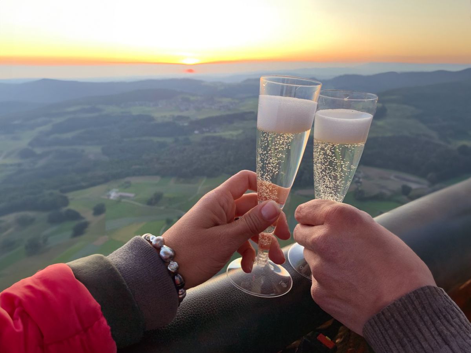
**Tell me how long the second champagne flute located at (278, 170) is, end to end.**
18.8 cm

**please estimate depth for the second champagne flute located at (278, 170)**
40.2 cm

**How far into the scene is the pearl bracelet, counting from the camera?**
36.5 cm

